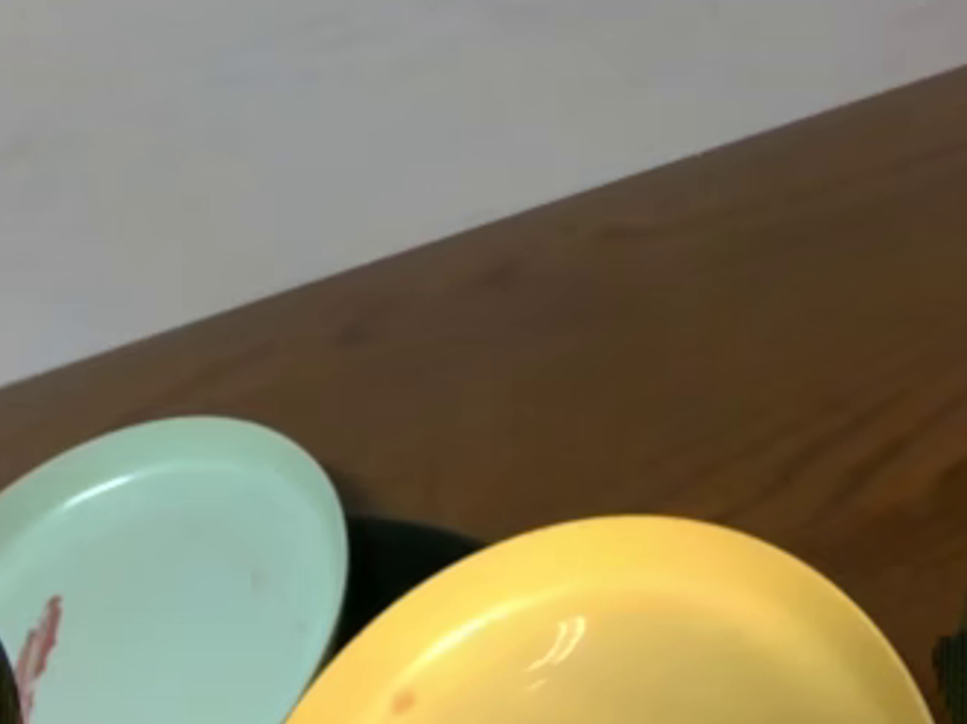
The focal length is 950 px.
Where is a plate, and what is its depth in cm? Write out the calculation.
Pixel: (626, 699)
Opposite edges: (308, 693), (918, 693)
Apparent size = 918 - 308 = 610 px
Physical size ≈ 17.0 cm
Distance from the camera = focal length · physical size / apparent size = 950 · 17.0 / 610 = 26.5 cm
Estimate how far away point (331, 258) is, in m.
0.621
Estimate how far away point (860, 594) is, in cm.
29.6
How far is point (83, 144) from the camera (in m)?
0.560
